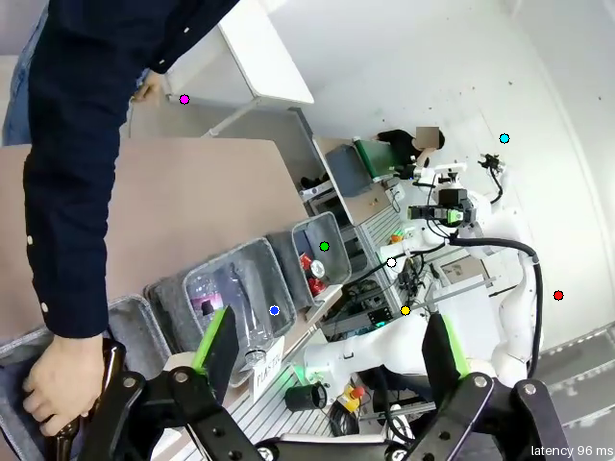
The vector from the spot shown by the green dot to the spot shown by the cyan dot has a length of 3.32 m.
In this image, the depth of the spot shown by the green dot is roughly 1.14 m.
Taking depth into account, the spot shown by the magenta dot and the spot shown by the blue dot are 2.19 m apart.
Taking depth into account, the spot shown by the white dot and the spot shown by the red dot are 2.94 m apart.
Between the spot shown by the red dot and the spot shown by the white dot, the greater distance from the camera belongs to the spot shown by the red dot.
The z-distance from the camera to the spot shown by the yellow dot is 2.23 m.
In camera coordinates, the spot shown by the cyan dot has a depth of 3.39 m.
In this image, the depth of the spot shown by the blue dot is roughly 0.82 m.
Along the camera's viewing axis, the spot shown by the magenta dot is 2.41 m out.
